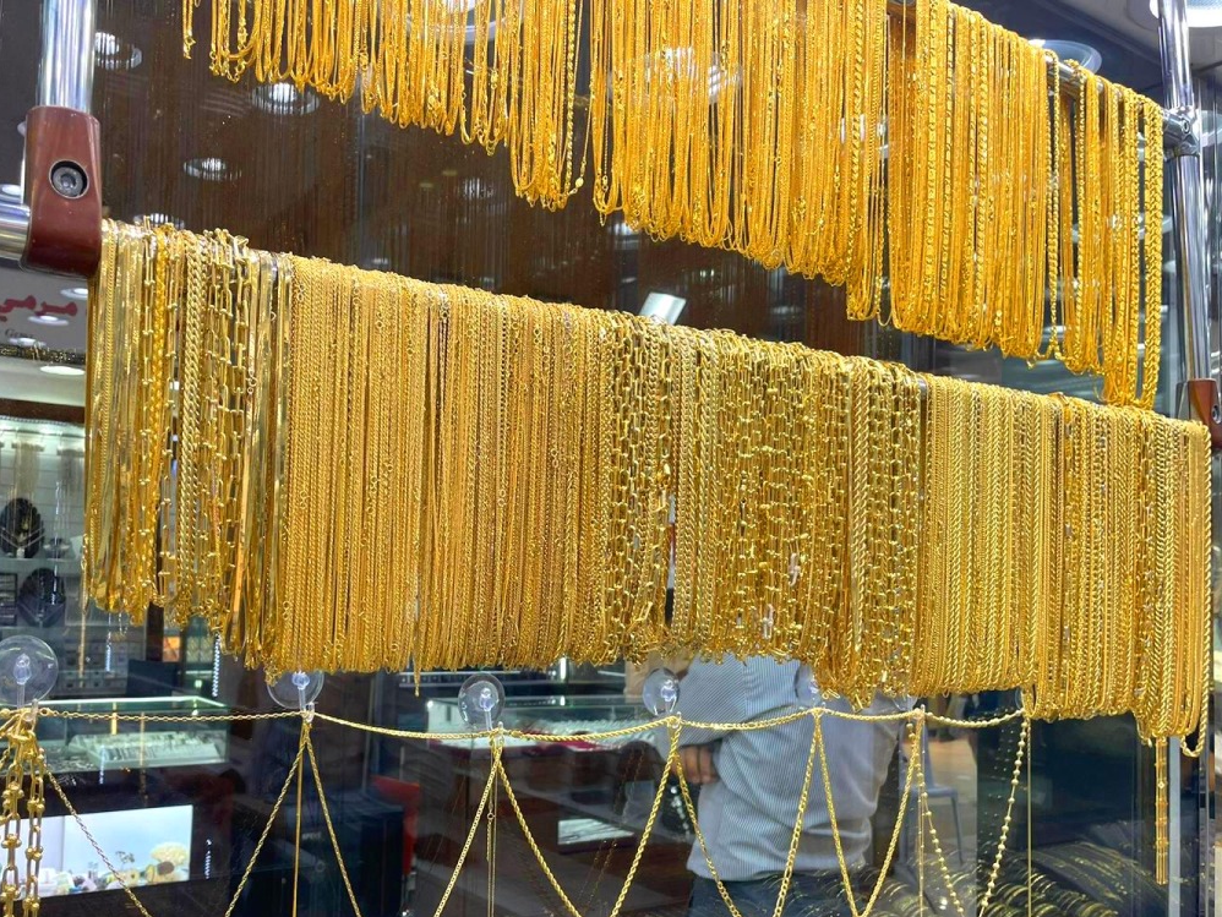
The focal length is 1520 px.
Prompt: Estimate the actual length of the brown wooden handle at pixel (x=63, y=191).
Response: 88 mm.

Prompt: Determine whether the brown wooden handle at pixel (x=63, y=191) is narrower than 16 mm. Return a boolean.
Response: False

Prompt: distance from camera to the brown wooden handle at pixel (x=63, y=191)?
Response: 807 mm.

